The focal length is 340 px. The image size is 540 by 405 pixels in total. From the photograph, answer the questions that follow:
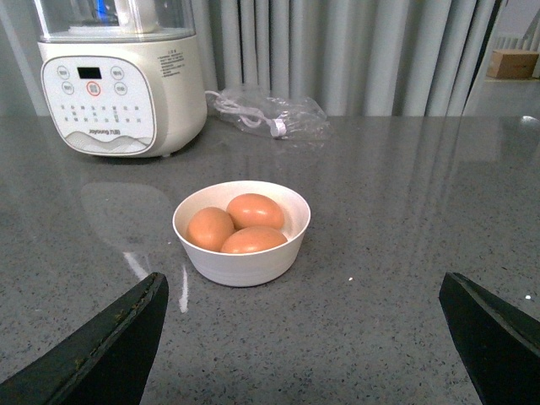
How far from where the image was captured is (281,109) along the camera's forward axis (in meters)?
0.591

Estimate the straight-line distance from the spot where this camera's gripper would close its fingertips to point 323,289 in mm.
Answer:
185

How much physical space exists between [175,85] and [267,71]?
287 millimetres

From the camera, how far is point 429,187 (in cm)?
43.2

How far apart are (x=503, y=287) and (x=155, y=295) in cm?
29.3

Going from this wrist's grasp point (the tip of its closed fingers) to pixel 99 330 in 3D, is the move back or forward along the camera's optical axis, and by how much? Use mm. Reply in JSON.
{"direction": "back", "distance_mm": 27}

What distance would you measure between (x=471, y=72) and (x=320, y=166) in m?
0.440

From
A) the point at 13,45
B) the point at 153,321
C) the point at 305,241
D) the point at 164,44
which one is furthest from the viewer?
the point at 13,45

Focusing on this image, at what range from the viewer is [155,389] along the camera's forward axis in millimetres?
204

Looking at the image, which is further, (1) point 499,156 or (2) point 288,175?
(1) point 499,156

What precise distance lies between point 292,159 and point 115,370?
46.5 cm

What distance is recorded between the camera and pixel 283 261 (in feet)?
0.885

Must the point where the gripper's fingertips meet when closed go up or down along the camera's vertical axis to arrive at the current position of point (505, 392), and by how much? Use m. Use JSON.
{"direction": "down", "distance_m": 0.020}

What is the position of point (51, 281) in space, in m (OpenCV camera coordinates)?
(-0.189, 0.064, 0.287)

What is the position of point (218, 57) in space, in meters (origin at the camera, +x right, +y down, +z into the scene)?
(-0.110, -0.311, 0.696)

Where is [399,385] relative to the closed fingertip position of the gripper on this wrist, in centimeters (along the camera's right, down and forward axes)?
(7.2, 8.8, 10.5)

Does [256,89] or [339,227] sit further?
[256,89]

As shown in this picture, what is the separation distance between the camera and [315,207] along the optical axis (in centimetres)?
38.9

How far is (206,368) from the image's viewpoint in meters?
0.216

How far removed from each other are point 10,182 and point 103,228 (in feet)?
0.696

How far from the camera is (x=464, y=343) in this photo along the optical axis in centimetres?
8.9

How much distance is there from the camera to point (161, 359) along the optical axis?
0.222 metres

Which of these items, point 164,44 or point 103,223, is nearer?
point 103,223

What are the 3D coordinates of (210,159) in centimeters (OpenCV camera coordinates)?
(-9.3, -7.2, 51.7)

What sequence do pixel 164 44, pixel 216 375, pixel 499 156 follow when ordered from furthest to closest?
pixel 499 156 → pixel 164 44 → pixel 216 375

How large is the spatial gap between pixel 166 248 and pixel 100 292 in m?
0.071

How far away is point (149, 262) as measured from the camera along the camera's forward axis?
0.308 metres
